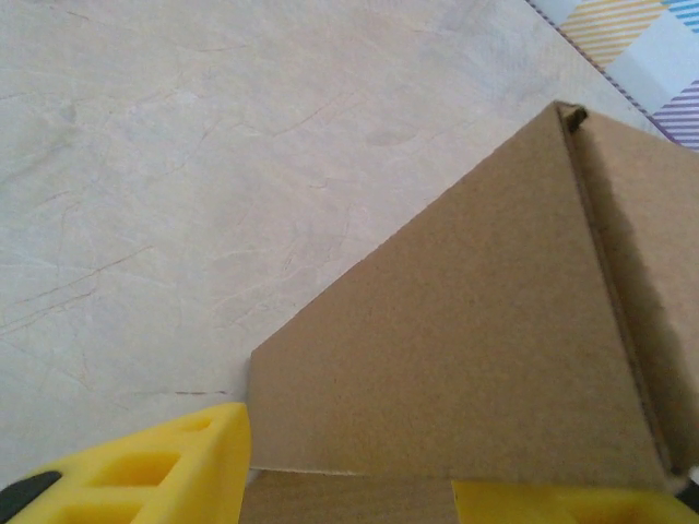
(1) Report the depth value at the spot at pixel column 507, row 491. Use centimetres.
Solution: ~6.1 centimetres
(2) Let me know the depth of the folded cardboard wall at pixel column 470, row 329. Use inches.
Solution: ~2.4 inches
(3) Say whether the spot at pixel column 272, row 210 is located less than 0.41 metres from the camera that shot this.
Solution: Yes
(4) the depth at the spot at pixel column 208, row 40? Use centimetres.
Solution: ~25.2 centimetres
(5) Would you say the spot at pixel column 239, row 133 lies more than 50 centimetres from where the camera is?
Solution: No
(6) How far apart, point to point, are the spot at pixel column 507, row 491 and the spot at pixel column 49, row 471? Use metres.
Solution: ~0.068 metres
